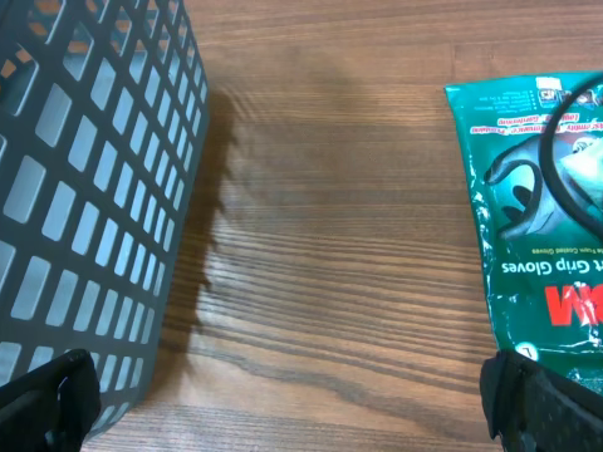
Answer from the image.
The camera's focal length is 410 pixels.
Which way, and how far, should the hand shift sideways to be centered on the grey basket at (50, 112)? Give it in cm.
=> left: 10.7
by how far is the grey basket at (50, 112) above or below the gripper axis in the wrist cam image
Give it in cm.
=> up: 3.9
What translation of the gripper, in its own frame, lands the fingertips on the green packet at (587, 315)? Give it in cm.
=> right: 21.6, down: 11.9 and forward: 17.0
